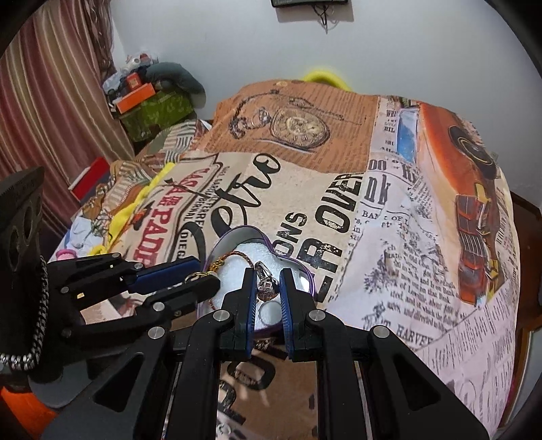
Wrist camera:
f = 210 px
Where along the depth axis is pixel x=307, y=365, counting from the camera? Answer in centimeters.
12.6 cm.
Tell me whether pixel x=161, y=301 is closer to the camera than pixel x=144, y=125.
Yes.
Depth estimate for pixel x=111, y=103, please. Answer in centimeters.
110.0 cm.
